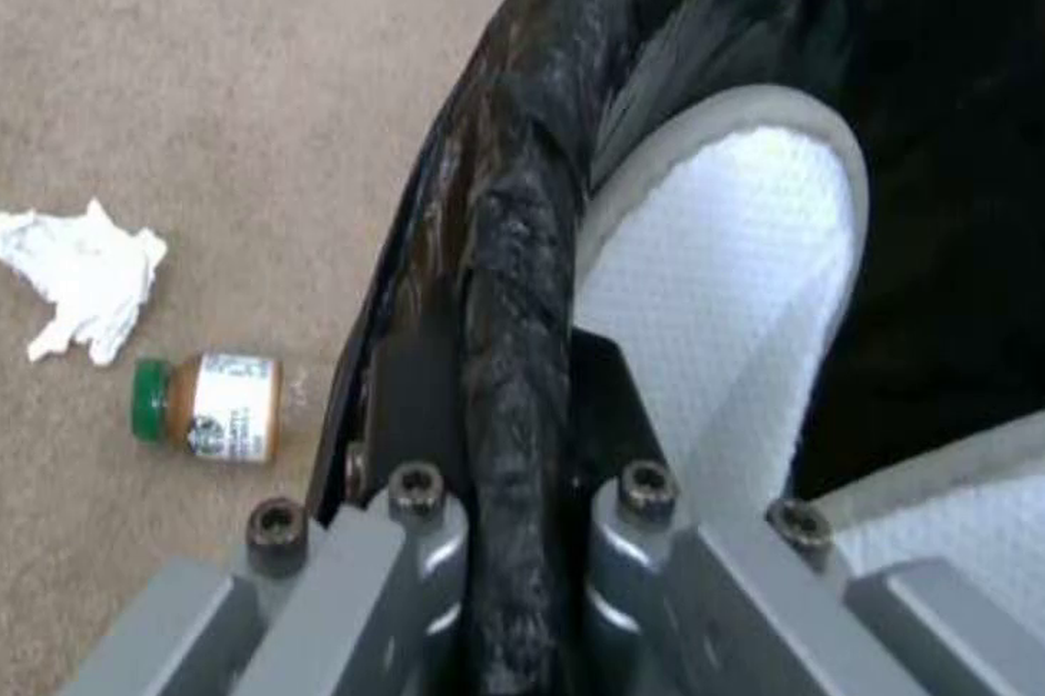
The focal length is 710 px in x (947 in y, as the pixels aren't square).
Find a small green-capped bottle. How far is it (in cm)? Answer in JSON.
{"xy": [210, 403], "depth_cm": 43.9}
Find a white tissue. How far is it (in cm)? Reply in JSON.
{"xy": [80, 272], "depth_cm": 48.8}
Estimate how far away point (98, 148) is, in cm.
57.3
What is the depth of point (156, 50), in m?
0.64
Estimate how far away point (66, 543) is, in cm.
42.2
